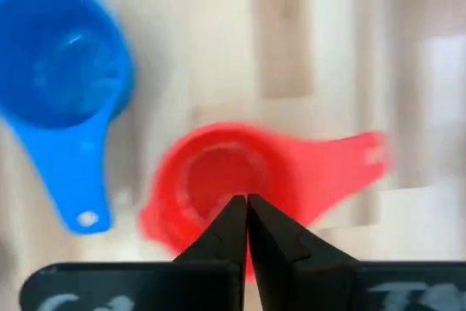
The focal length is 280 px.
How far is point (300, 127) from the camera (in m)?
0.205
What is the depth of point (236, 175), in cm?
18.4
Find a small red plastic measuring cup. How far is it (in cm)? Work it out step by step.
Position in the image: (233, 159)
Endpoints: (150, 199), (384, 147)
Apparent span = √((384 - 150)² + (199 - 147)²) = 240 px
Actual span ≈ 14.2 cm
Depth = focal length × actual span / apparent span = 280 × 14.2 / 240 = 16.6 cm
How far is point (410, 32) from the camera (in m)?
0.206
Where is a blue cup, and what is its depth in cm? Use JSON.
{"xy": [47, 64], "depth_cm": 18.4}
